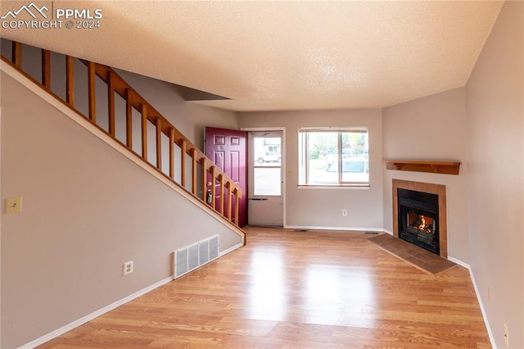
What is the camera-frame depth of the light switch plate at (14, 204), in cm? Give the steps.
Edges: (5, 205), (22, 205)
Real size across the view ≈ 11.7 cm
Size in pixels = 22 - 5 = 17 px
Focal length ≈ 340 px
Distance = focal length * real size / size in pixels = 340 * 11.7 / 17 = 234.0 cm
